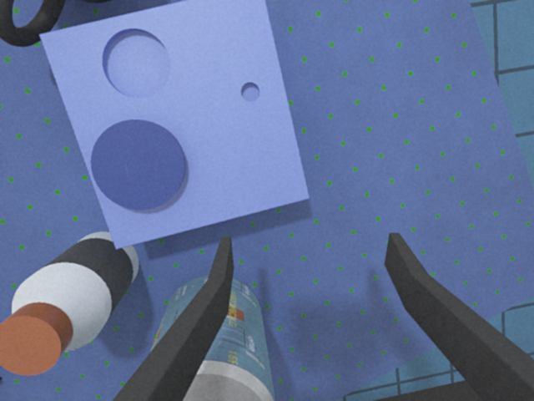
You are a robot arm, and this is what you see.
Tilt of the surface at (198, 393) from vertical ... 90°
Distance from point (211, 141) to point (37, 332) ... 0.125 m
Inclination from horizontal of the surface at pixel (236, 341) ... 90°
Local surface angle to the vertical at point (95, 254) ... 0°
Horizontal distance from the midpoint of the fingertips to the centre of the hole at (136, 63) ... 0.122 m
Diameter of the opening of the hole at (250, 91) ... 0.011 m
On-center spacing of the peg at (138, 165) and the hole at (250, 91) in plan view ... 0.074 m
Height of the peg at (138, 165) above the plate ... 0.008 m
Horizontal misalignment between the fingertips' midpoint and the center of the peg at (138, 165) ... 0.092 m
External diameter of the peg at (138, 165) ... 0.049 m
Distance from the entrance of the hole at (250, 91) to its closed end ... 0.005 m
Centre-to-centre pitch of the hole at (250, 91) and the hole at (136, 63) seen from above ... 0.063 m
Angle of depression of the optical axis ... 77°
